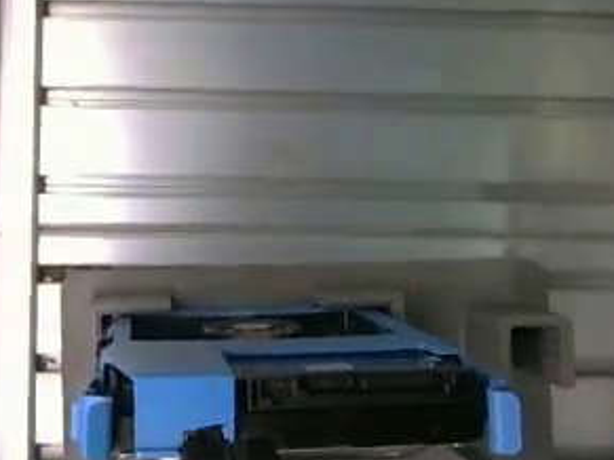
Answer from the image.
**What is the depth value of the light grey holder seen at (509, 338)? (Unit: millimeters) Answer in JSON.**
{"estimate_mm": 353}

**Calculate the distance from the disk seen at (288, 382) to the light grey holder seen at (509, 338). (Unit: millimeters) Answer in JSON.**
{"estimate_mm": 153}

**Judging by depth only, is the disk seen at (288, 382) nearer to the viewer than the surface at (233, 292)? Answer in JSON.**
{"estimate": true}

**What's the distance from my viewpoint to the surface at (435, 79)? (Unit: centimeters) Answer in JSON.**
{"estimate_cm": 39.0}

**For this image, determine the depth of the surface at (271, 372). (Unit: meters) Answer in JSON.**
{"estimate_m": 0.231}

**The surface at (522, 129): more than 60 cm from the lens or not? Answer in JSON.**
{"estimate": false}

